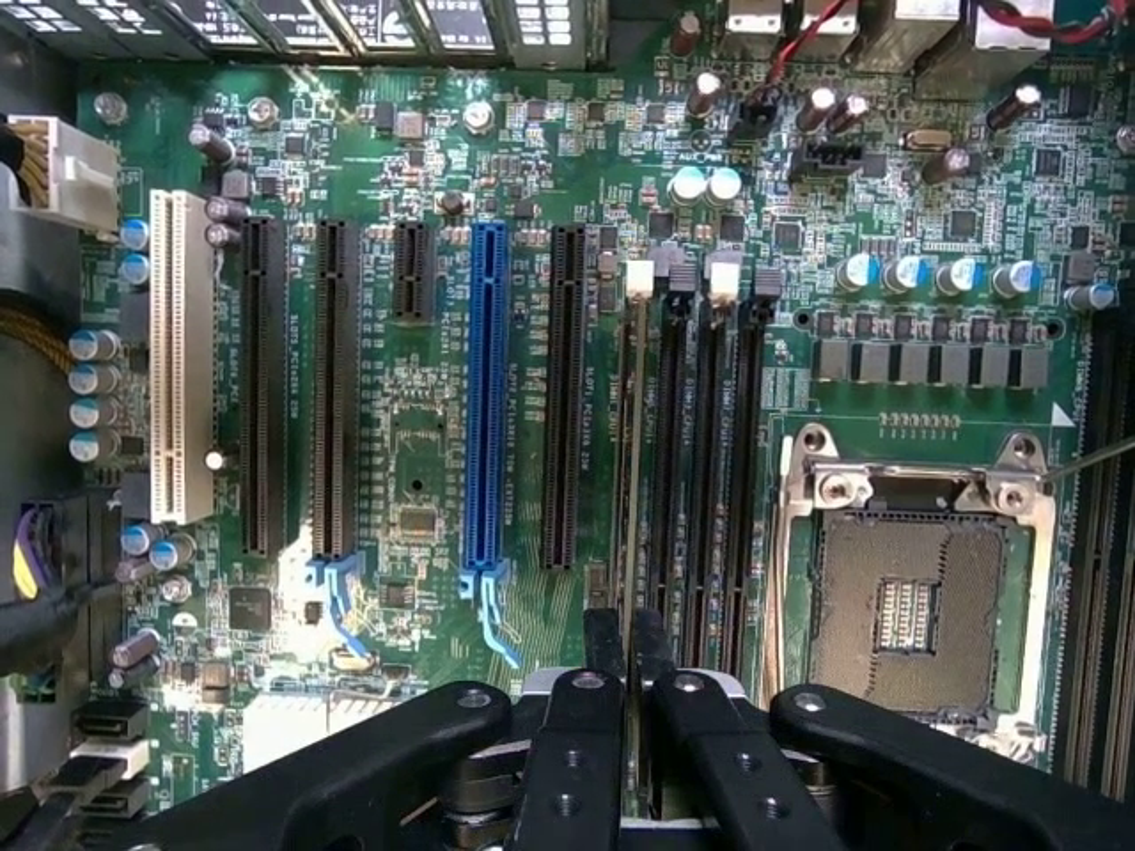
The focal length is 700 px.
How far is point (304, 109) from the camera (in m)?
0.184
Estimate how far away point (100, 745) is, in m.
0.192
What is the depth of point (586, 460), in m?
0.189
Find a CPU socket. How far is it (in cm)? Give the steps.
Location: (910, 603)
Edge pixels: (772, 560), (1051, 586)
Span in pixels = √((1051 − 772)² + (586 − 560)²) = 280 px
True span ≈ 7.6 cm
Distance = focal length × true span ÷ span in pixels = 700 × 7.6 ÷ 280 = 19.0 cm
